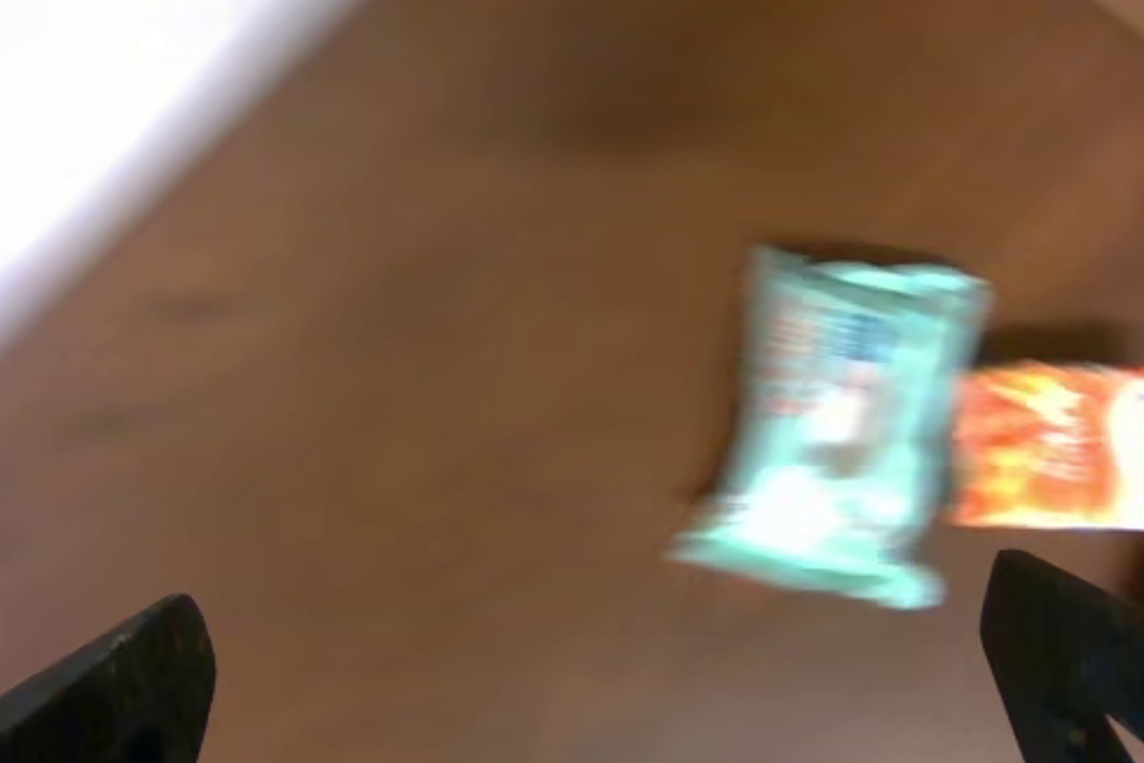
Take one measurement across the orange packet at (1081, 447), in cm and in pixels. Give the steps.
True size ≈ 5.9 cm
Opposite edges: (1080, 530), (1083, 366)
Size in pixels = √((1083 − 1080)² + (530 − 366)²) = 164 px
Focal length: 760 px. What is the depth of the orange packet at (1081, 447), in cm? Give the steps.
Depth = focal length × true size ÷ size in pixels = 760 × 5.9 ÷ 164 = 27.3 cm
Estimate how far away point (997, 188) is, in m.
0.30
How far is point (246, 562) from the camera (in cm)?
35.7
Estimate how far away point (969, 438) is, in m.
0.29
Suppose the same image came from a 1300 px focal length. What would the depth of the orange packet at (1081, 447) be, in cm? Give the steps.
Depth = focal length × true size ÷ size in pixels = 1300 × 5.9 ÷ 164 = 46.8 cm
